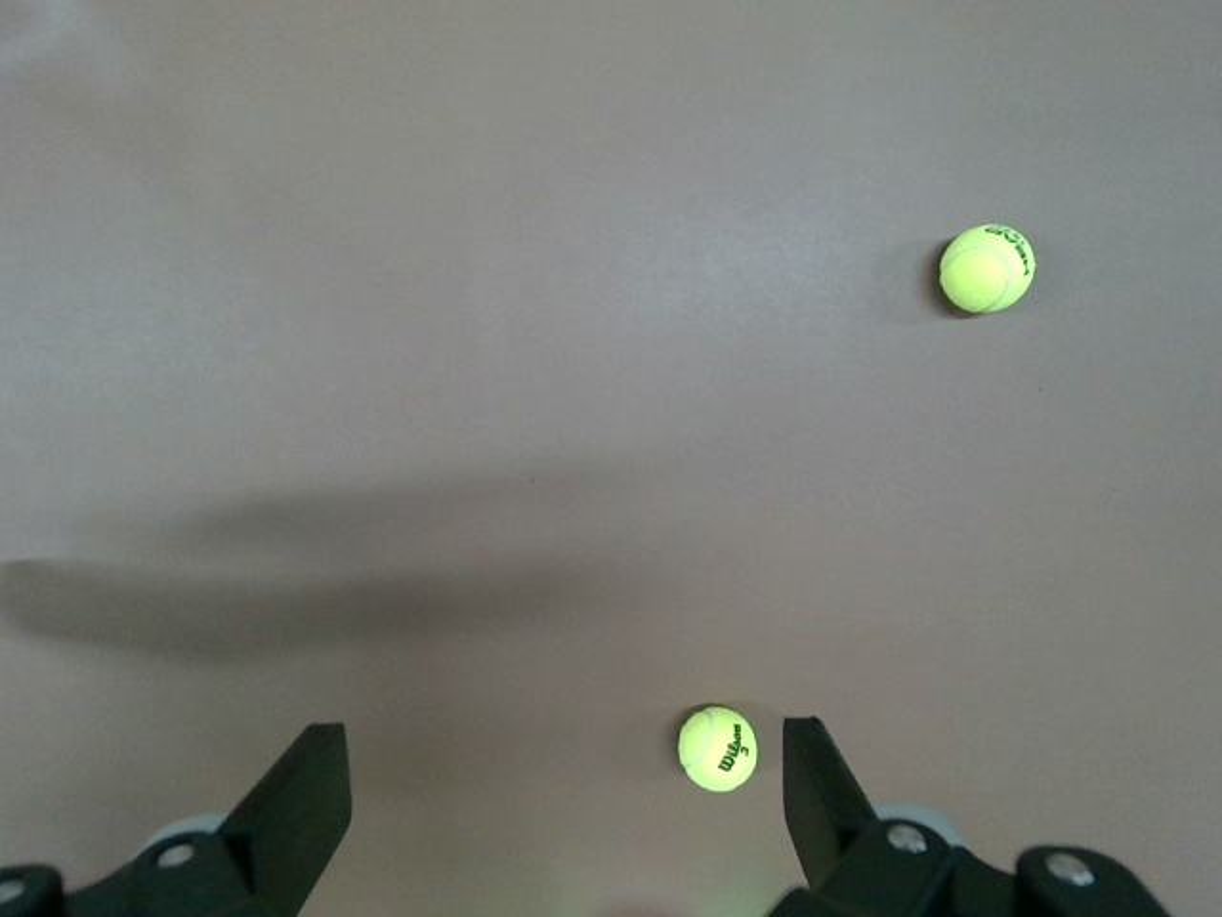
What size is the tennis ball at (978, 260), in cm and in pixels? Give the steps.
True size ~ 6.5 cm
Edge pixels: (957, 238), (1017, 299)
Size in pixels = sqrt((1017 - 957)**2 + (299 - 238)**2) = 86 px
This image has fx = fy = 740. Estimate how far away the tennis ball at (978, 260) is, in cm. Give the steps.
Distance from the camera = focal length * true size / size in pixels = 740 * 6.5 / 86 = 55.9 cm
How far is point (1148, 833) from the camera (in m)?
0.682
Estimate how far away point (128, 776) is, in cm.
70.7
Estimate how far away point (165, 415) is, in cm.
65.2
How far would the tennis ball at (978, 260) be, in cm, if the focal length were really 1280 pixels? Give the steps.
Distance from the camera = focal length * true size / size in pixels = 1280 * 6.5 / 86 = 96.7 cm
